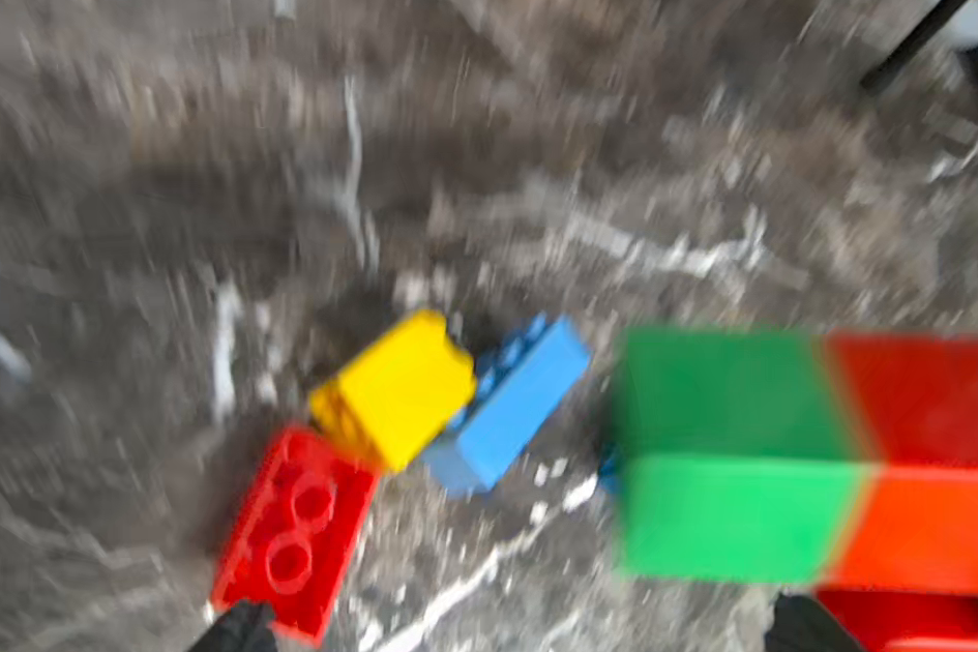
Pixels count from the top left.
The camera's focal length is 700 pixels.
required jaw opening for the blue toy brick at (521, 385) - 26 millimetres
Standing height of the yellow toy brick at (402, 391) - 32 millimetres
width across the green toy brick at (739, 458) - 39 millimetres
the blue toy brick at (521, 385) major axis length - 71 millimetres
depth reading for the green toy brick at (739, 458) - 114 millimetres
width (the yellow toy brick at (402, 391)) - 35 millimetres
